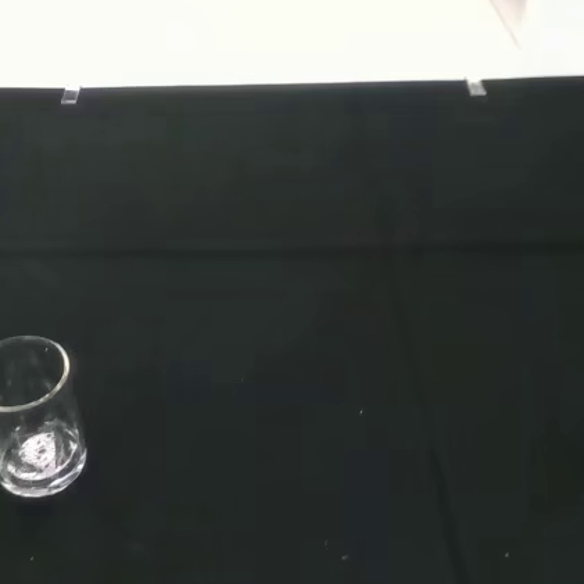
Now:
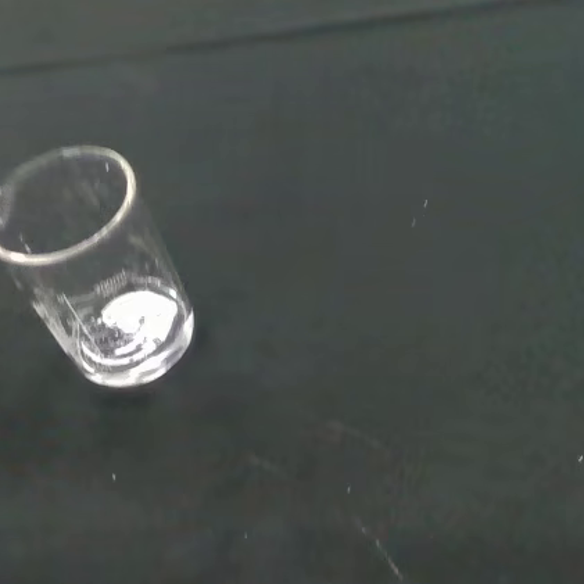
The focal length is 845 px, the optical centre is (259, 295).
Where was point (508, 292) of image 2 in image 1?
[289, 441]
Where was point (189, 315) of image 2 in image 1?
[84, 449]
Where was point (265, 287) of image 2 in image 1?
[134, 432]
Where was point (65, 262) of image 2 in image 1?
[21, 412]
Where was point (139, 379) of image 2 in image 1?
[48, 492]
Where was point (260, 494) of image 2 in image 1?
[132, 567]
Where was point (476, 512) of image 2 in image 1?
[266, 575]
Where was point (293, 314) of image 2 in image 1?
[153, 451]
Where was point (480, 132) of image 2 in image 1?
[276, 336]
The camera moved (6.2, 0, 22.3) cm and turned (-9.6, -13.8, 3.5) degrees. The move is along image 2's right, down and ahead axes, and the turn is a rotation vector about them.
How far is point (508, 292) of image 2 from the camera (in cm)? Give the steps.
In image 1: (289, 441)
Lens distortion: small
Corrected for the turn = (289, 441) rotated by (9.6, 13.8, -3.5) degrees = (502, 292)
Parallax in x = 502 - 508 = -6 px, too small to triangulate
Depth ≈ 38.9 cm
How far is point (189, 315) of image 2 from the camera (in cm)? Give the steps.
In image 1: (84, 449)
Lens distortion: small
Corrected for the turn = (84, 449) rotated by (9.6, 13.8, -3.5) degrees = (297, 308)
Parallax in x = 297 - 189 = 108 px
Pixels from centre = 297 - 259 = 38 px
Depth = (focal length · move right - pixels from centre · move ahead) / parallax = (845 · 6.2 - 38 · 22.3) / 108 = (5239 - 847.4) / 108 = 4391.6 / 108 = 40.7 cm
